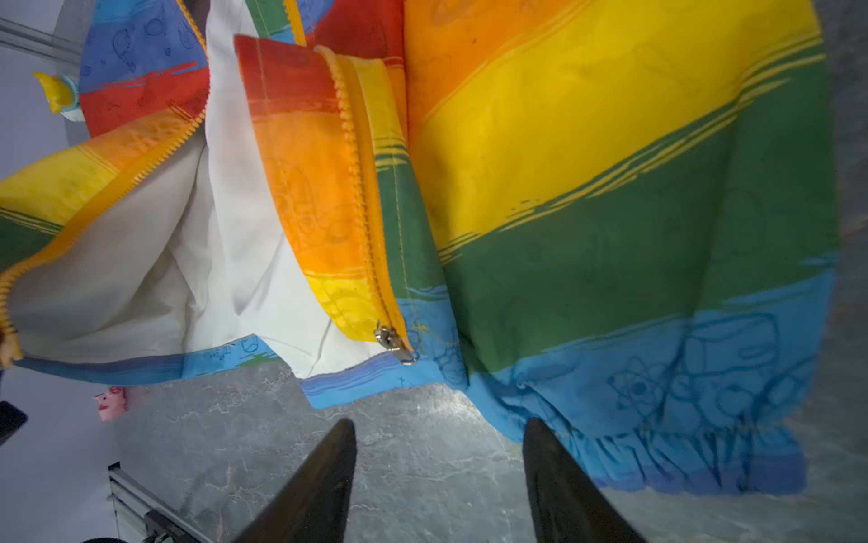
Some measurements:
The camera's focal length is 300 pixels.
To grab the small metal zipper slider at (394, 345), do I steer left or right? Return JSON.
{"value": "left"}

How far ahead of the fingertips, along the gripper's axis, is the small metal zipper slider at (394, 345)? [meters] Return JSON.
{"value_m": 0.049}

